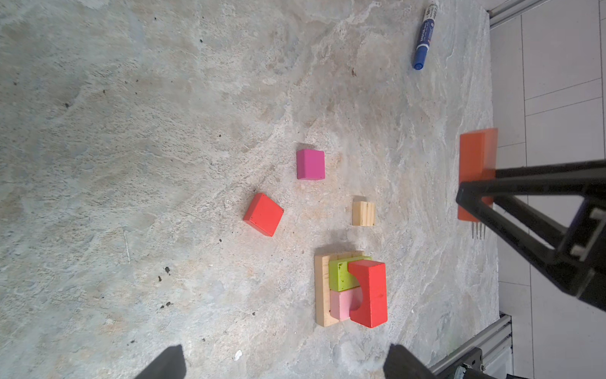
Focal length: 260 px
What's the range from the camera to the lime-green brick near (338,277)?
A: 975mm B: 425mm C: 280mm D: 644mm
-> C
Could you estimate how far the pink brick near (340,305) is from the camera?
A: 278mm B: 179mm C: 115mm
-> A
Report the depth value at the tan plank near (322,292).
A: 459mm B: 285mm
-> B
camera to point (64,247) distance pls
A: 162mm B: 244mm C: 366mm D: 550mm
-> A
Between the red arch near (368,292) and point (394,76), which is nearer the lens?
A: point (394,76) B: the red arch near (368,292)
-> B
